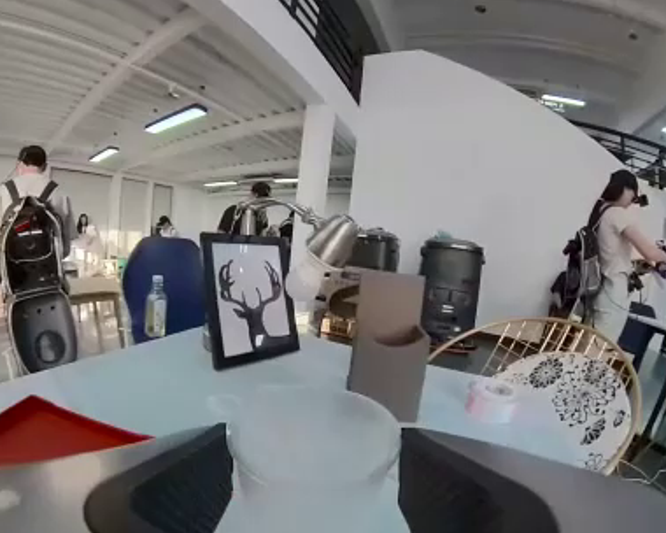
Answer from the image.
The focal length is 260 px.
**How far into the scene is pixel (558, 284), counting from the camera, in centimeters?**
222.5 centimeters.

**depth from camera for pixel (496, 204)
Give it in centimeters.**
257.3 centimeters.

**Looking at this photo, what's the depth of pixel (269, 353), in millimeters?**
391 millimeters.

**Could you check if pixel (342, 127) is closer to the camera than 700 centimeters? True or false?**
True.

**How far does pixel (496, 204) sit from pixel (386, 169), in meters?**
1.292 meters.

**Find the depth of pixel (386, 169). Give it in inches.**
121.1 inches.

